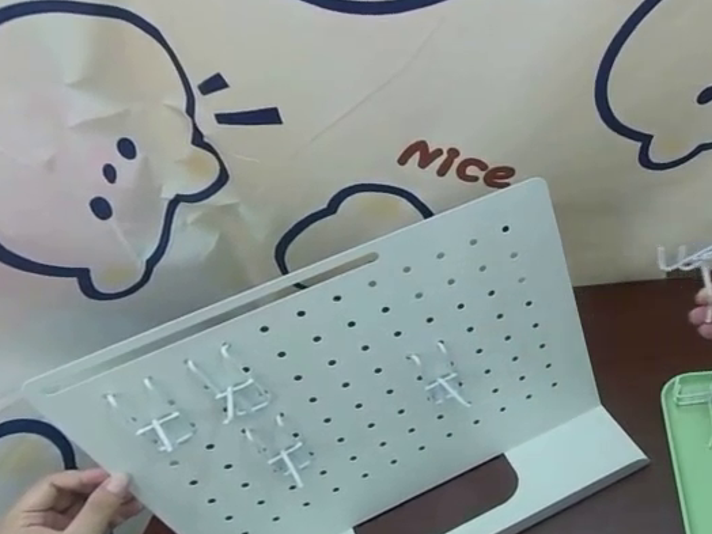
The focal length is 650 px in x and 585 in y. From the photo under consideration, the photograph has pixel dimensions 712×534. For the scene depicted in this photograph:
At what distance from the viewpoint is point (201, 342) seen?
44.0 cm

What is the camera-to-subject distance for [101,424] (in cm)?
44.2

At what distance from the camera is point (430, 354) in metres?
0.490

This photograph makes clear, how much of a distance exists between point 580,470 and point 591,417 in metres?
0.062

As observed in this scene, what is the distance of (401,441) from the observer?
52.7 centimetres

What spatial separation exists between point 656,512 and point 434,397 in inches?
8.29

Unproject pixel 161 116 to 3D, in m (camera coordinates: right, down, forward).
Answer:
(-0.168, -0.148, 0.643)

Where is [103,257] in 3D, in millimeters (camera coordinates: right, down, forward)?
(-206, -7, 609)

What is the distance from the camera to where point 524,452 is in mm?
553

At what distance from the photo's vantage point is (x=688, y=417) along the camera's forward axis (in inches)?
20.45

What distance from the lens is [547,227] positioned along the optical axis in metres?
0.463

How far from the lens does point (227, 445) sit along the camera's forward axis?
485 mm

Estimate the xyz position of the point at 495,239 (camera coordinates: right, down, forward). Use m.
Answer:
(0.099, -0.022, 0.459)

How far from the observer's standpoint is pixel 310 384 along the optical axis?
0.480 meters
